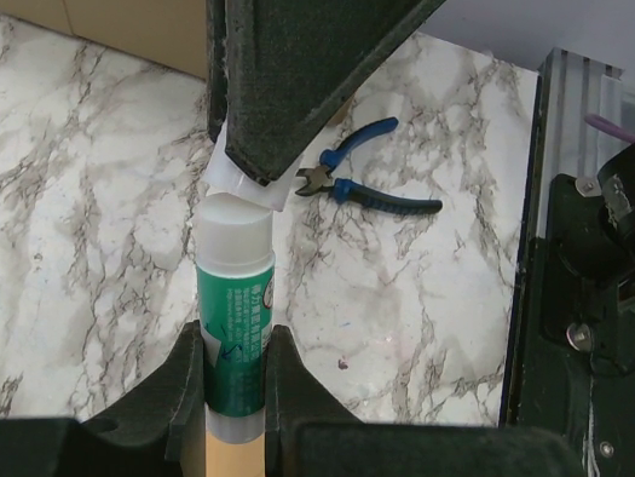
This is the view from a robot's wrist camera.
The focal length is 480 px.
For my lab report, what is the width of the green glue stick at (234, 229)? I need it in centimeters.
1.7

